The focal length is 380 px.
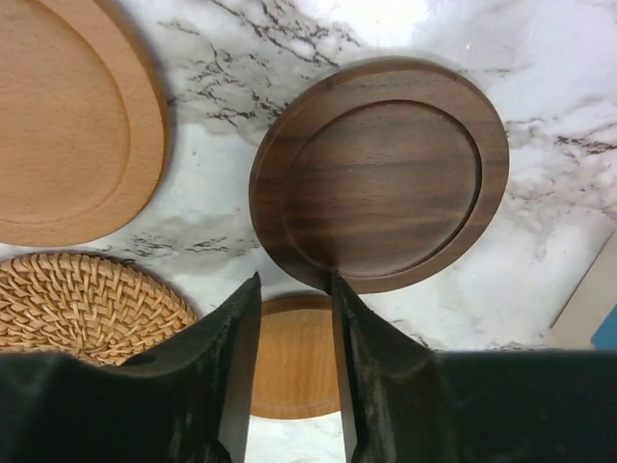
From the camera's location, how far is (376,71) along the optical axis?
10.5 centimetres

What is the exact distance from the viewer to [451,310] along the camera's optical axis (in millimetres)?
180

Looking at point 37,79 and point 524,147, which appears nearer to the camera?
point 37,79

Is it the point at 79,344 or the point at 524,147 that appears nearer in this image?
the point at 524,147

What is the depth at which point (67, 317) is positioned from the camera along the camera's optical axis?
14.6 centimetres

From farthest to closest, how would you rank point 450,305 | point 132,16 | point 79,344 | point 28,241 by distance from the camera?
point 450,305 → point 79,344 → point 28,241 → point 132,16

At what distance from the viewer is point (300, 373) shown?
0.187 m

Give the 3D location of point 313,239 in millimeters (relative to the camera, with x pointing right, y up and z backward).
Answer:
(1, -2, -137)

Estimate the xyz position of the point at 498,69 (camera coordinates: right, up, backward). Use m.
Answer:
(0.057, 0.050, -0.115)

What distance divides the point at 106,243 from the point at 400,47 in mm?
118

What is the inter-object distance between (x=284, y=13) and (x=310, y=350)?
0.137 meters

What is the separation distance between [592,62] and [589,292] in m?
0.106

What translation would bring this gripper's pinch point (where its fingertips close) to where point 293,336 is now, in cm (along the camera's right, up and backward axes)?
(-0.2, -2.6, -2.0)

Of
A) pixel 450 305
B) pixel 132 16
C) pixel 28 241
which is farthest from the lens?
pixel 450 305

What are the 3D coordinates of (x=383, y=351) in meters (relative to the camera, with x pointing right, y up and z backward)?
(0.014, -0.023, -0.075)

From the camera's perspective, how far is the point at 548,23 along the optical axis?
108 millimetres

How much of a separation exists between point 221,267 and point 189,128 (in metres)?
0.056

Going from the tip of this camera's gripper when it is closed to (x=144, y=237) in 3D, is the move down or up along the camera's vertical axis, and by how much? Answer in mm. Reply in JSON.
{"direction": "up", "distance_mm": 18}

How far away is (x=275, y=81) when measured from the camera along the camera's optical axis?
0.109 m

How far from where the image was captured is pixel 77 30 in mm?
91

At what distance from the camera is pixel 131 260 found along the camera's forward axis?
142 mm

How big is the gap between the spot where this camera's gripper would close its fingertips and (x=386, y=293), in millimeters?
44

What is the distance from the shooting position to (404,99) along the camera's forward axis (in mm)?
109

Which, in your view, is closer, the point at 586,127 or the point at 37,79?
the point at 37,79

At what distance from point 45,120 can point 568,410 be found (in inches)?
5.03

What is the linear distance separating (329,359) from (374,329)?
100 millimetres

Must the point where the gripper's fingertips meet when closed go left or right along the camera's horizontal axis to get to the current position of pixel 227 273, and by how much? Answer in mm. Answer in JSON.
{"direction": "left", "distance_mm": 27}
